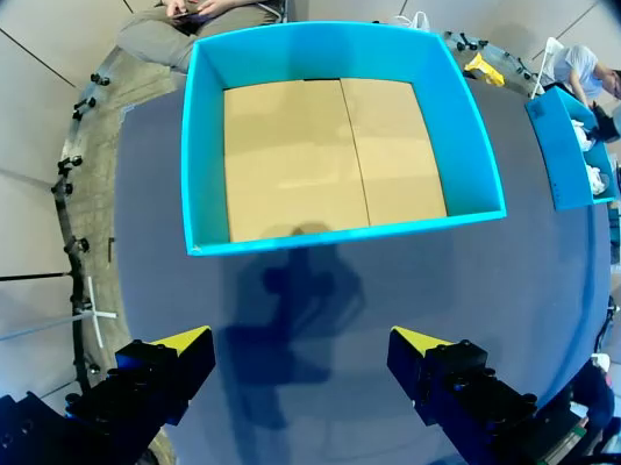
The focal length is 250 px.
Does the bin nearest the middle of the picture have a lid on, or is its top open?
Its top is open, with no lid on it.

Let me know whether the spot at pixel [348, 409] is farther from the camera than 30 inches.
no

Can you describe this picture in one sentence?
A gripper with two dark, yellow-tipped jaws is over a grey table that holds a blue bin with cardboard at the bottom, with people around the edges of the room.

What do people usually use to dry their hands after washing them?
A towel

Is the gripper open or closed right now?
It is open.

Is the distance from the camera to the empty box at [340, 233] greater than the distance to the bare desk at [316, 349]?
no

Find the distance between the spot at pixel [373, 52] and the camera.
12.3 inches

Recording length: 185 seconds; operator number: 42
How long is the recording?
The recording is 185 seconds long.

